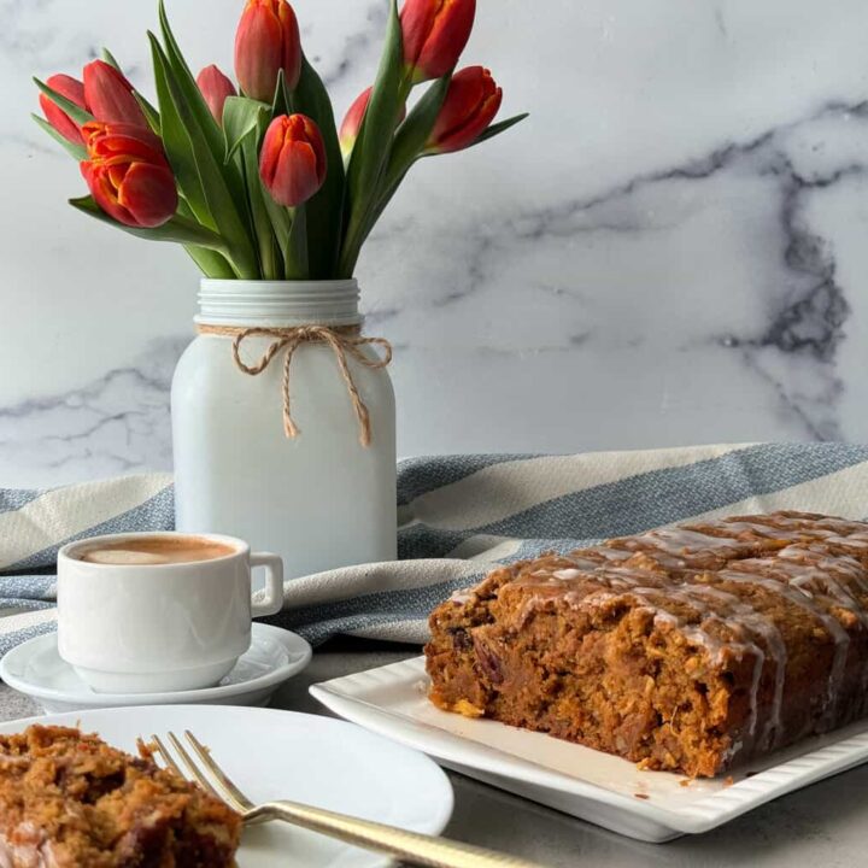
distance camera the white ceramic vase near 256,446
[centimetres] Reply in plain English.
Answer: The estimated depth of the white ceramic vase near 256,446 from the camera is 101.9 centimetres.
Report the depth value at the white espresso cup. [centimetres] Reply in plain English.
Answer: Looking through the camera, the white espresso cup is about 86.7 centimetres away.
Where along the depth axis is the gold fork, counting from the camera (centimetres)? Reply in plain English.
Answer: Along the camera's viewing axis, the gold fork is 71.1 centimetres out.
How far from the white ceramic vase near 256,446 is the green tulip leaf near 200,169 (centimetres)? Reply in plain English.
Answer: The 3D distance between the green tulip leaf near 200,169 and the white ceramic vase near 256,446 comes to 13.2 centimetres.
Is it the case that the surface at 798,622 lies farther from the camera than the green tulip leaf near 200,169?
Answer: no
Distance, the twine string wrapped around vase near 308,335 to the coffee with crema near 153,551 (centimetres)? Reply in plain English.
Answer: From the twine string wrapped around vase near 308,335 to the coffee with crema near 153,551 it is 16.6 centimetres.
